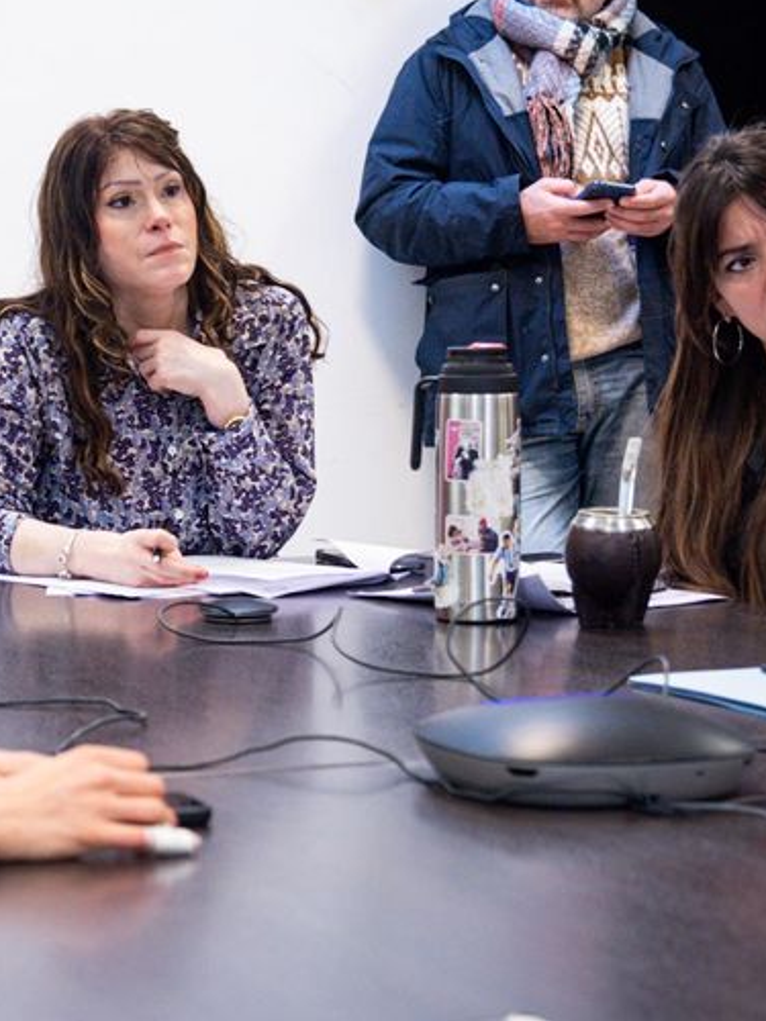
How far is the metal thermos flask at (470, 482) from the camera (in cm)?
203.1
